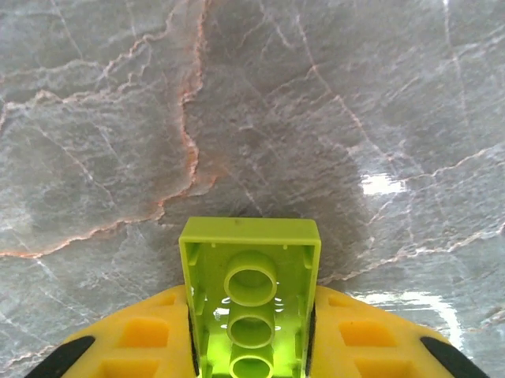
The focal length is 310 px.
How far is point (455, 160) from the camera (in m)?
0.07
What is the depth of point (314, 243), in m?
0.07
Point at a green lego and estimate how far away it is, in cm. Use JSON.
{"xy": [249, 268], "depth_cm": 7.5}
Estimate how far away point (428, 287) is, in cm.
8.9
